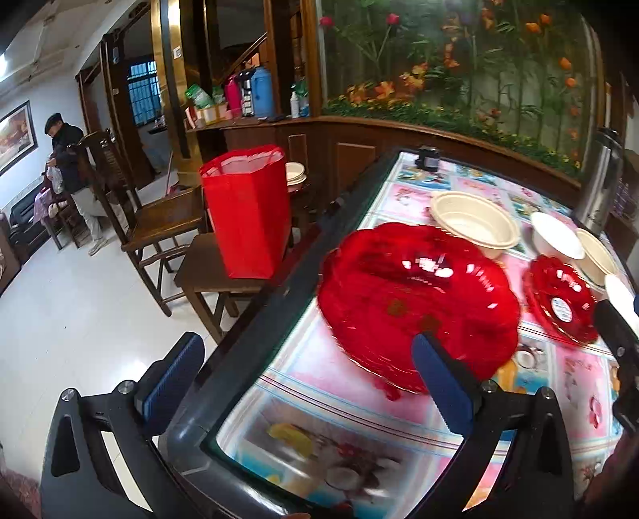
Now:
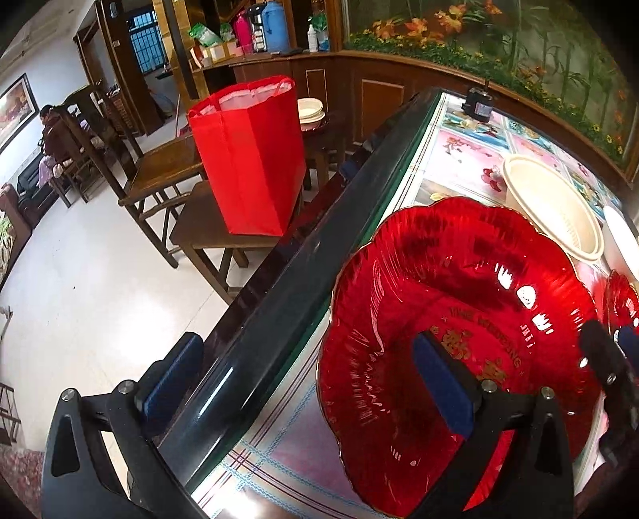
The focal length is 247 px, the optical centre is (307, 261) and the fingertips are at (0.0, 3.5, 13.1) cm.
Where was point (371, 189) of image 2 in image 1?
[338, 231]
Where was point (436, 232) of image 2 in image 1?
[379, 245]
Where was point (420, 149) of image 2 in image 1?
[377, 200]
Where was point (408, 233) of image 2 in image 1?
[360, 247]
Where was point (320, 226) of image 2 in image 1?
[302, 261]
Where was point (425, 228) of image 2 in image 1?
[371, 243]
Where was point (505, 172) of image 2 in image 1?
[432, 204]
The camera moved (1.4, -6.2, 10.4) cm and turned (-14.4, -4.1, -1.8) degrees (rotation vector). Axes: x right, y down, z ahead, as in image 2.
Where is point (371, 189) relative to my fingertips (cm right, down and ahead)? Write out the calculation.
Match in image 1: (338, 231)
Lens distortion: too large to triangulate
Depth by eye ≈ 21.9 cm
Right of the camera ≈ 6.0 cm
Down from the camera ≈ -6.7 cm
Offset = (right, down, depth) - fingertips = (6.0, -6.7, 21.9) - (0.0, 3.5, 13.1) = (6.0, -10.2, 8.8) cm
Is that point where the fingertips would close? no
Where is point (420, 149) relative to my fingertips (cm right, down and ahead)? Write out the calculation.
Match in image 1: (377, 200)
Lens distortion: too large to triangulate
Depth by eye ≈ 25.9 cm
Right of the camera ≈ 14.0 cm
Down from the camera ≈ -13.9 cm
Offset = (right, down, depth) - fingertips = (14.0, -13.9, 25.9) - (0.0, 3.5, 13.1) = (14.0, -17.4, 12.8) cm
Is that point where the fingertips would close? no
